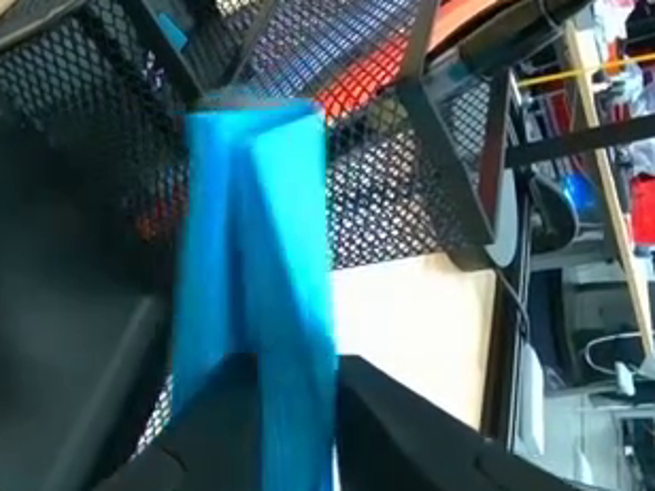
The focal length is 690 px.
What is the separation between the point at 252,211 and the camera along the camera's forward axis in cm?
9.5

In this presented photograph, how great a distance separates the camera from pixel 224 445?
71 millimetres

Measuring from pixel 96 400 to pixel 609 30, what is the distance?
2.383 metres

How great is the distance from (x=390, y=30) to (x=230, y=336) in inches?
4.47

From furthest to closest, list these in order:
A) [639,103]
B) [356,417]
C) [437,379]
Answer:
[639,103] > [437,379] > [356,417]

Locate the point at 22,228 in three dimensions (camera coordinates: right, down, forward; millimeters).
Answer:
(-80, -5, 171)

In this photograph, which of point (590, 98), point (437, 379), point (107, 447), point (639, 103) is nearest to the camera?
point (107, 447)

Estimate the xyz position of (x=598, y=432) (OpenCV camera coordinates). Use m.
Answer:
(1.959, 1.383, 5.353)

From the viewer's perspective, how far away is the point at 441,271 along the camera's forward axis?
0.466 metres

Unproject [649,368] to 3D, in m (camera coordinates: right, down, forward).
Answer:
(1.310, 0.514, 3.045)

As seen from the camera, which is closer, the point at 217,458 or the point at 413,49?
the point at 217,458

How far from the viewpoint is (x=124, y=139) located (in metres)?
0.179

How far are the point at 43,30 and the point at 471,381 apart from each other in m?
0.398

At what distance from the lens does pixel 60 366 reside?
0.574 feet

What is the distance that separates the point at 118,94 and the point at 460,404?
0.350 metres

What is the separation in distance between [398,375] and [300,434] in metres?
0.289

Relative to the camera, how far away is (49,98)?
0.170 metres

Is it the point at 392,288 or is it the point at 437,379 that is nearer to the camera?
the point at 392,288

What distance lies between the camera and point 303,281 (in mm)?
97

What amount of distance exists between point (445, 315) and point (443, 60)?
1.054ft

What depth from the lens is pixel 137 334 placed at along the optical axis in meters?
0.204

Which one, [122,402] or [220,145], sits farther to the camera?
[122,402]

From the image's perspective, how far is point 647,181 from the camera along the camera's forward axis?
9.004 feet
